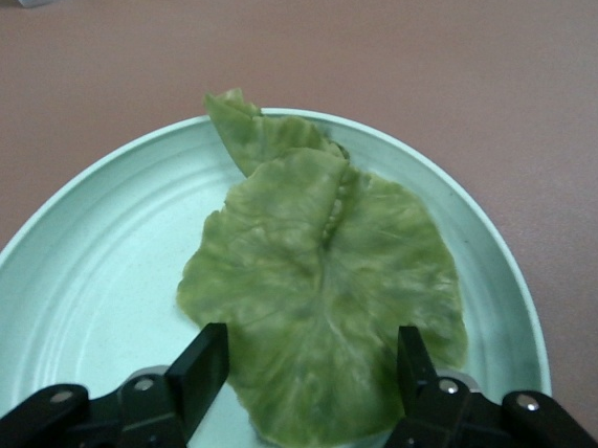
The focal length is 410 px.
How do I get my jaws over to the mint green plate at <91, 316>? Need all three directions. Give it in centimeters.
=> 8.7 left, then 1.7 up, then 0.4 back
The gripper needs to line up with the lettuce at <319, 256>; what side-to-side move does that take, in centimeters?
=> 0.3 right
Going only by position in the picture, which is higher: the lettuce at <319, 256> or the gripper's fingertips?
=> the lettuce at <319, 256>
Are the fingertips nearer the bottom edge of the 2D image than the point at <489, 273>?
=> yes
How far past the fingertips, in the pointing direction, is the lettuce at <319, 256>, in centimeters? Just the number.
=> 0.7
